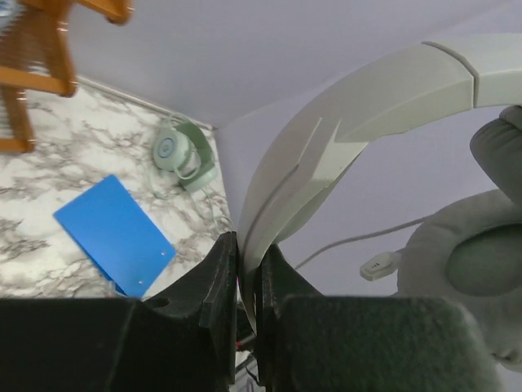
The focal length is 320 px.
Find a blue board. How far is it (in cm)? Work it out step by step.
Location: (103, 220)
Edge pixels: (82, 194), (154, 280)
Apparent span = sqrt((154 - 82)^2 + (280 - 194)^2) = 112 px
Physical span: about 22.5 cm
Depth = focal length * physical span / apparent span = 320 * 22.5 / 112 = 64.3 cm
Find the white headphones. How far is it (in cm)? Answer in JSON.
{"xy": [422, 83], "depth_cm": 8.3}
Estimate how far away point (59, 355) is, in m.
0.030
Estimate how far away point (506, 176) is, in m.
0.113
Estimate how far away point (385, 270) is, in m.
0.310
